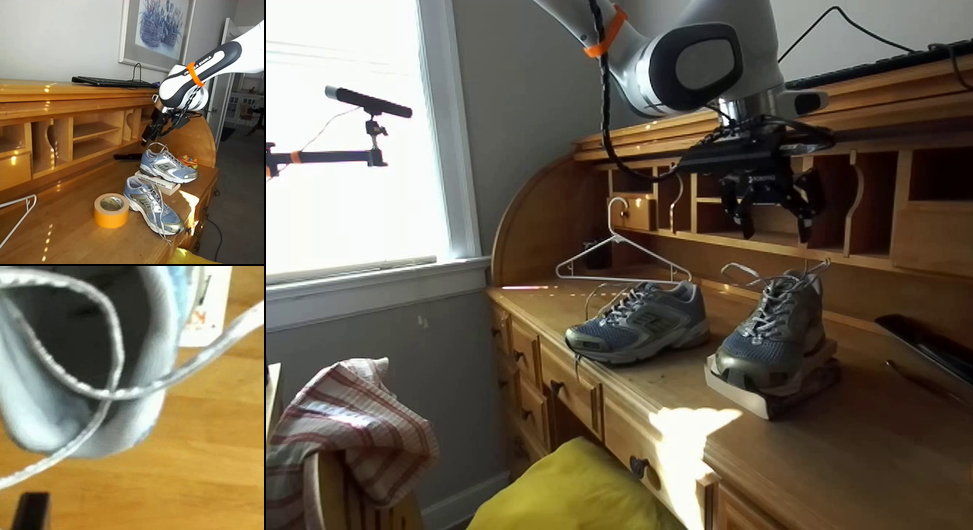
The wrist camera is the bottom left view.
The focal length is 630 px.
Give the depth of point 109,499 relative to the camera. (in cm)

About 42.7 centimeters

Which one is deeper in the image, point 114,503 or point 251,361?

Point 114,503

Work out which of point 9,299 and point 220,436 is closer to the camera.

Point 9,299

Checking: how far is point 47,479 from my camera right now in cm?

About 41.6 centimeters

